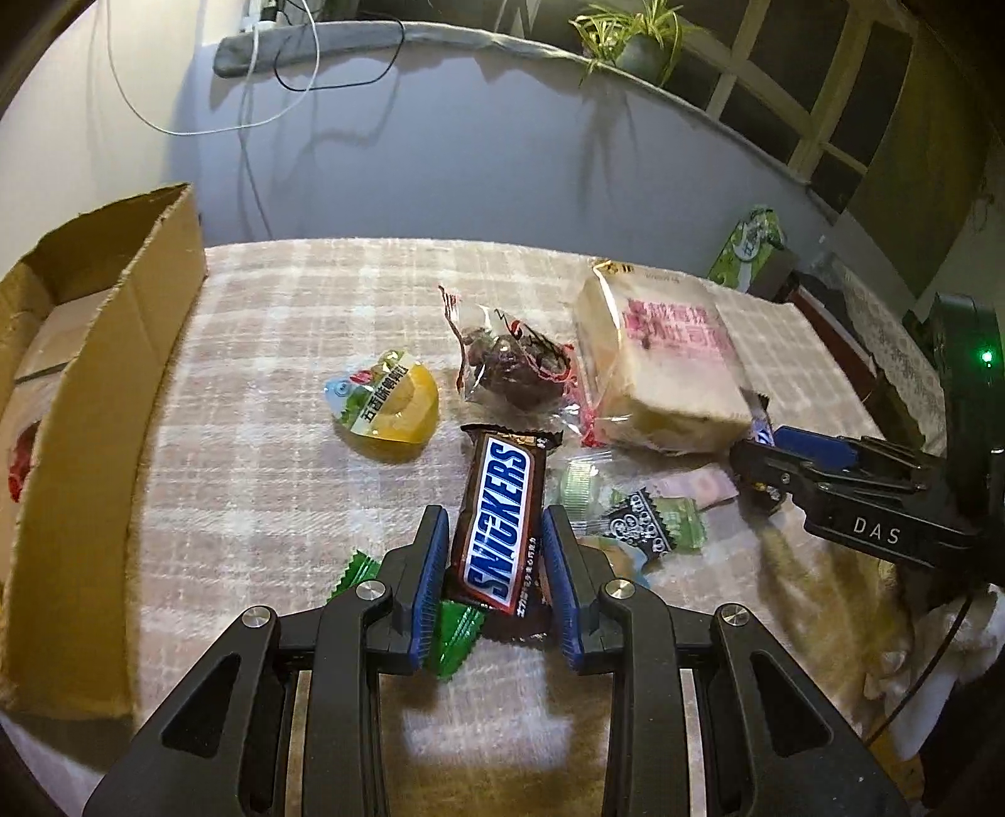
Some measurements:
Is the snack at 389,401 more than 0.8 inches in width?
1: No
2: Yes
2
what depth is the snack at 389,401 at
1: 3 inches
2: 6 inches
3: 14 inches
4: 9 inches
2
